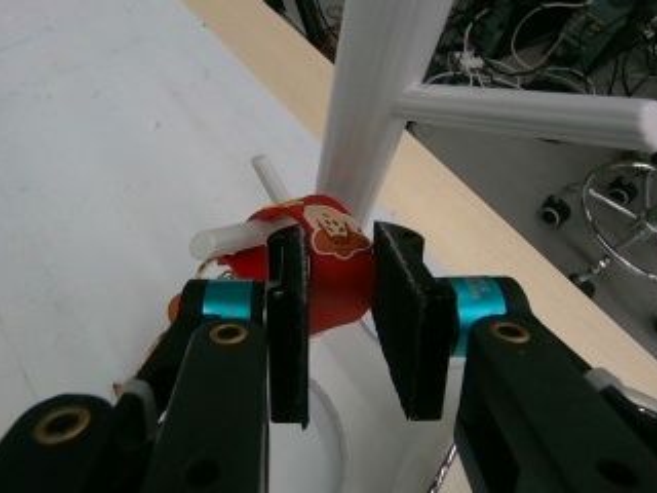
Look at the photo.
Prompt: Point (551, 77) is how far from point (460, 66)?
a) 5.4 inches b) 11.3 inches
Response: b

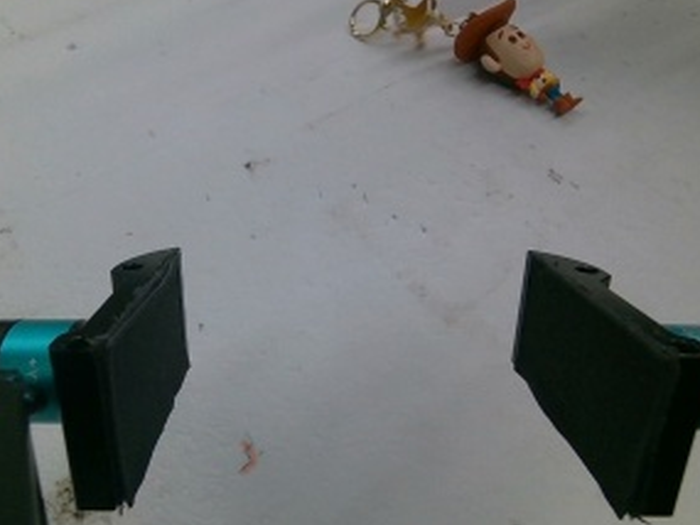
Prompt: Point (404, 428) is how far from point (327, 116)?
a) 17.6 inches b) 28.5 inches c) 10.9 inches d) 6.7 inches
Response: d

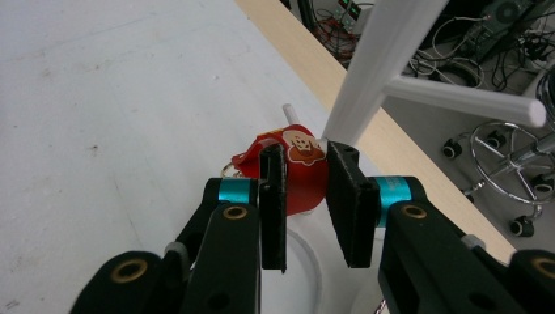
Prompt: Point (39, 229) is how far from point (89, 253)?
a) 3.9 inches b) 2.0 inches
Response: b

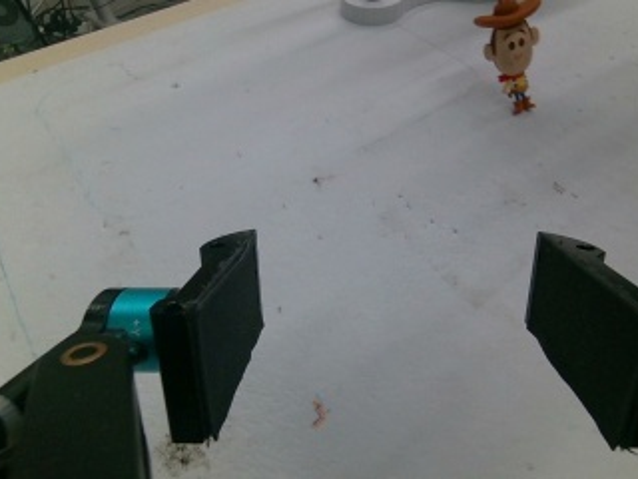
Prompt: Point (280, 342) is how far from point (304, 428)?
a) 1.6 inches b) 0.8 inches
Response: a

